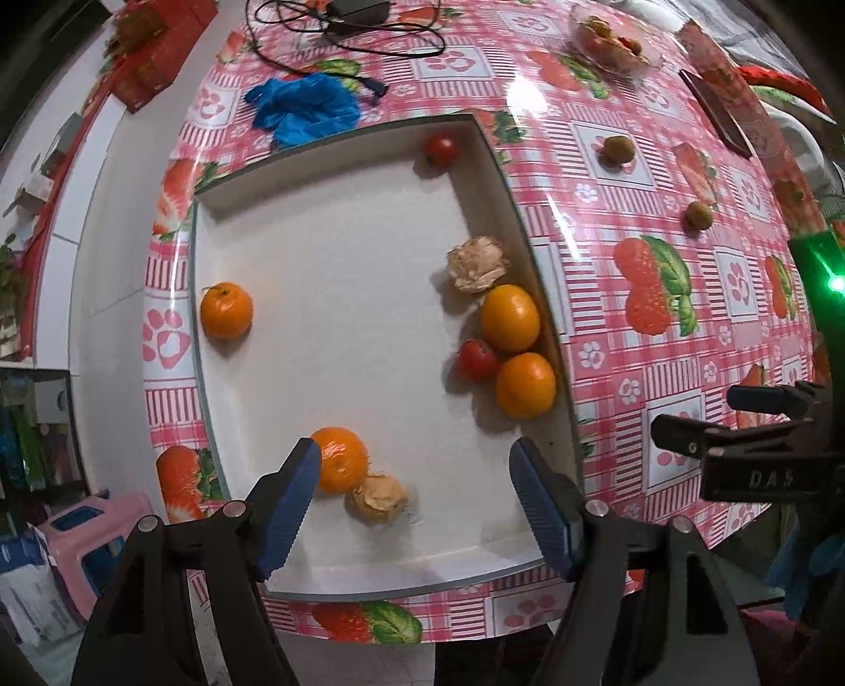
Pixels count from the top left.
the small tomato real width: 0.025m
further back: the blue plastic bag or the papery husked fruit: the blue plastic bag
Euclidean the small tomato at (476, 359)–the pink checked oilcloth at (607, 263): 0.126m
